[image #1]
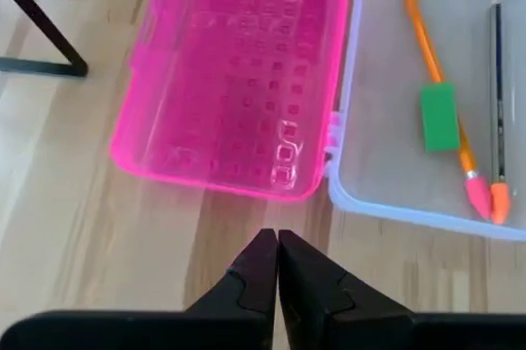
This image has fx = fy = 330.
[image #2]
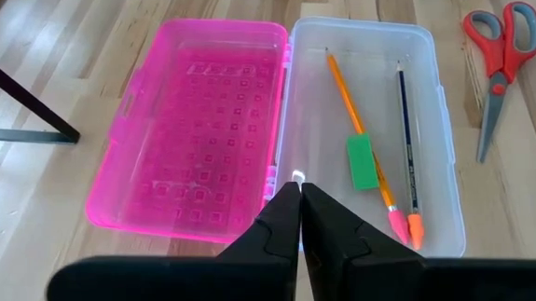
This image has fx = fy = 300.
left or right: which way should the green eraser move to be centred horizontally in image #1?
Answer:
left
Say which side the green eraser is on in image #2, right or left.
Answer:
right
